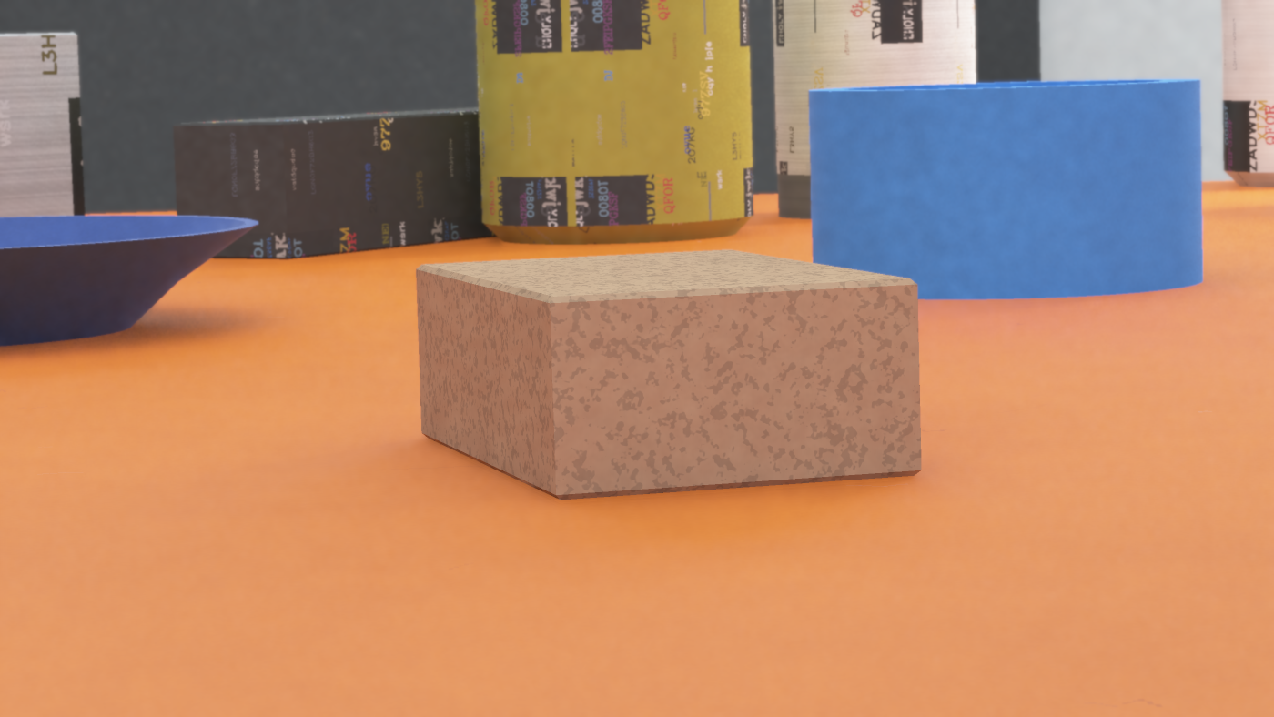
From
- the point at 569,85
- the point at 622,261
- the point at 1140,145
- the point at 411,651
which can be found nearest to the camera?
the point at 411,651

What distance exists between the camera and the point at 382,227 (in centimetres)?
101.9

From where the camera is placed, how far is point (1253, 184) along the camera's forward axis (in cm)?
125.6

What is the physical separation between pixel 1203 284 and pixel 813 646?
47.2 centimetres

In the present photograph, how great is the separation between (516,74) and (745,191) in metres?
0.081

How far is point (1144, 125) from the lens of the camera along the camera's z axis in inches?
29.97

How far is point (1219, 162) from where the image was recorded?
3.351m

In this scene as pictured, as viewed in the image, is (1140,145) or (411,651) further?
(1140,145)

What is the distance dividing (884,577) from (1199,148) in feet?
1.427

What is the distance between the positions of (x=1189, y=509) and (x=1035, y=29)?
2924 millimetres

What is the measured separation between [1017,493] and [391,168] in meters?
0.606

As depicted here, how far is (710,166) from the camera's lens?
101.6 centimetres

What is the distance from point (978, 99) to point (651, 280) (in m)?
0.303

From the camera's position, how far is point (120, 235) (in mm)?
799

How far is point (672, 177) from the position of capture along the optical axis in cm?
100.9

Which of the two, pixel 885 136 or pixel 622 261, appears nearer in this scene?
pixel 622 261

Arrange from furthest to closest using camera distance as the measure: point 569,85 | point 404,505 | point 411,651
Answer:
1. point 569,85
2. point 404,505
3. point 411,651

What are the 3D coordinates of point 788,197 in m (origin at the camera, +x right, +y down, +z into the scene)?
(0.052, -0.055, 1.131)

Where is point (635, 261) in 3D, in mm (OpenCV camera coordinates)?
(0, -15, 505)

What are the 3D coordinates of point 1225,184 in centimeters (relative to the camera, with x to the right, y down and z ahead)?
(22.9, -6.8, 128.9)

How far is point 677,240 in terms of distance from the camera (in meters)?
1.018

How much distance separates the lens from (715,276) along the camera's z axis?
18.43 inches
